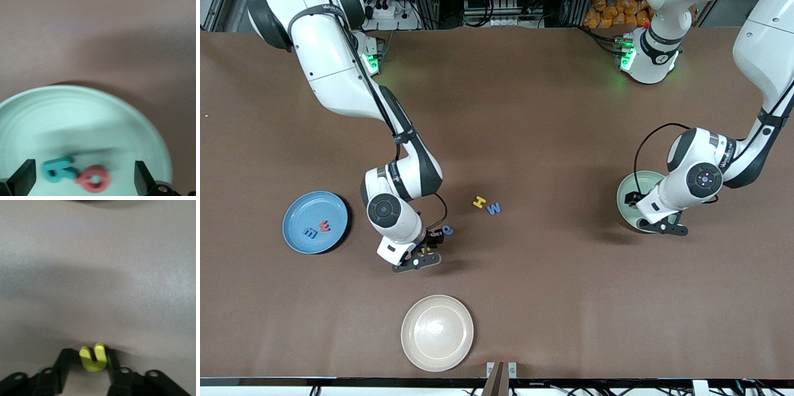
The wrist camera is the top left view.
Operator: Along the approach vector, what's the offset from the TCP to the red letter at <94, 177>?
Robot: The approach-axis offset between the TCP and the red letter at <94, 177> is 2.5 cm.
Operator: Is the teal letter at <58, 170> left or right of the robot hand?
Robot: To grasp the teal letter at <58, 170>, the jaws have to slide left.
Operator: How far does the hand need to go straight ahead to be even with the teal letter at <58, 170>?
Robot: Ignoring sideways offset, the teal letter at <58, 170> is ahead of the fingertips along the tool axis by 1.8 cm.
